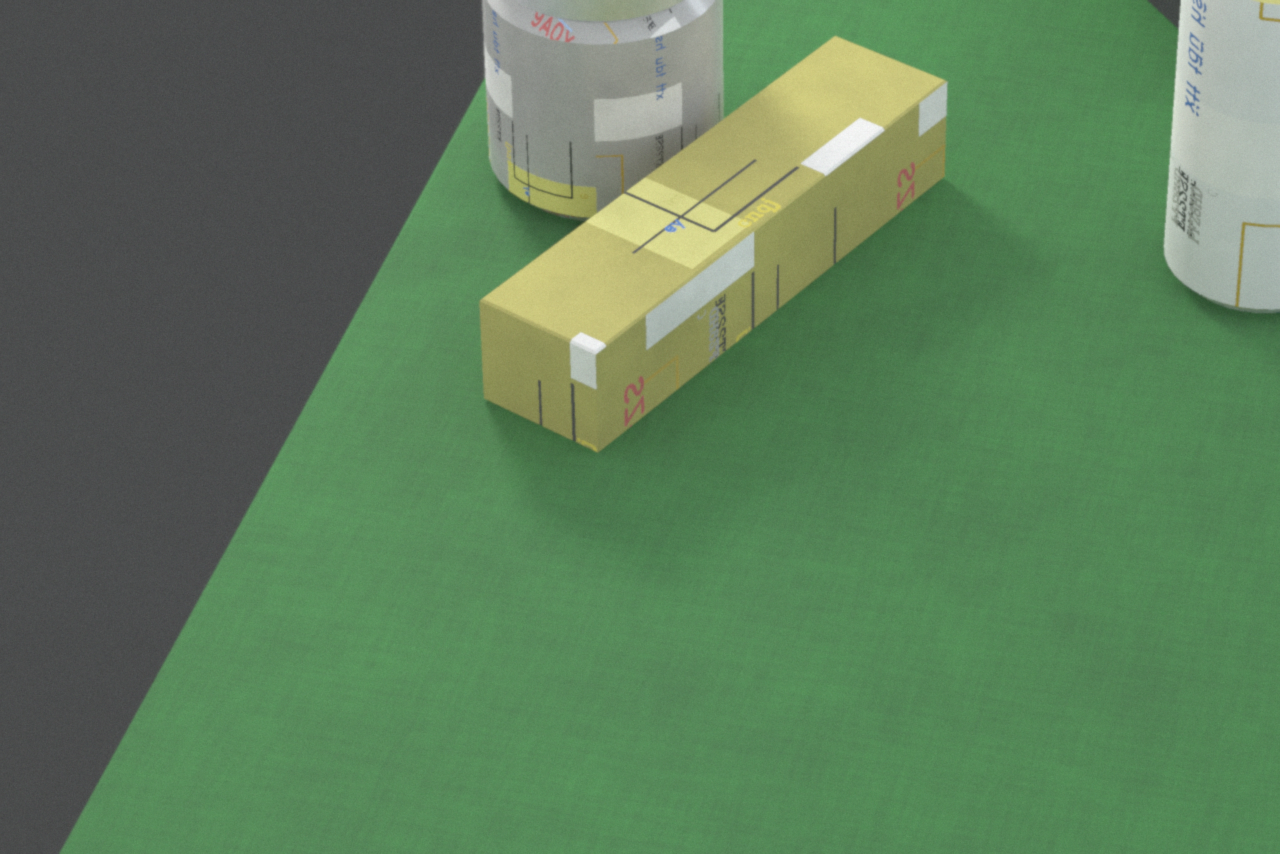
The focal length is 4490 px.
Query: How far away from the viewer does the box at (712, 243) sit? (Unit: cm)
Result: 145 cm
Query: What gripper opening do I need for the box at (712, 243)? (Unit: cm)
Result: 6 cm
